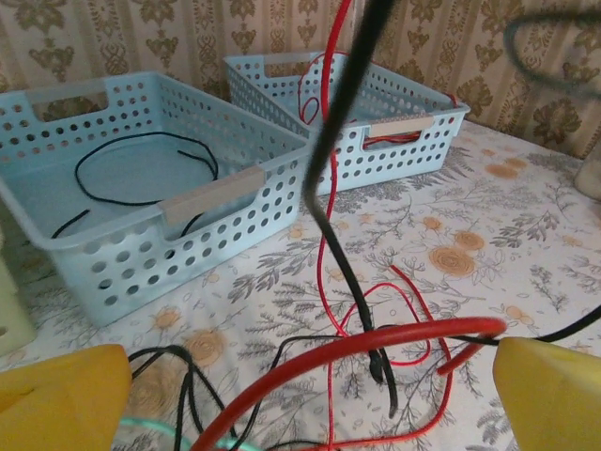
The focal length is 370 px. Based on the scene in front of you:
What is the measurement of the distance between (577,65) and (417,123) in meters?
0.346

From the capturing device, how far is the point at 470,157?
0.500 meters

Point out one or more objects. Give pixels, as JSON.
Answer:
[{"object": "red cable", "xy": [376, 340]}]

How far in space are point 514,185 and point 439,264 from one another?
0.662 ft

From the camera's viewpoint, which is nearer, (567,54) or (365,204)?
(365,204)

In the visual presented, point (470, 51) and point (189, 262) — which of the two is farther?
point (470, 51)

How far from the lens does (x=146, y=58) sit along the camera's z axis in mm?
518

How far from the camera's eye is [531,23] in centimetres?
55.3

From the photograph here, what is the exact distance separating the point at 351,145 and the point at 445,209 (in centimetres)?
12.4

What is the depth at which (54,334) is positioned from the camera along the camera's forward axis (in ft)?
0.796

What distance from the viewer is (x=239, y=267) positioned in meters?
0.304

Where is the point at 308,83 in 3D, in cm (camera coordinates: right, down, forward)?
(0.8, -23.7, 60.5)

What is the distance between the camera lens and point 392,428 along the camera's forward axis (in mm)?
206

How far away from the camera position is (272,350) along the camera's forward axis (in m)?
0.242

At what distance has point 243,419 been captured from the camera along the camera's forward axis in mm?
205

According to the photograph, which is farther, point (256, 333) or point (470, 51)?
point (470, 51)

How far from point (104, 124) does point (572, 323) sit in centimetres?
51.4

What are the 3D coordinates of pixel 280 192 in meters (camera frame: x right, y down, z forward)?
(-0.020, -0.029, 0.308)
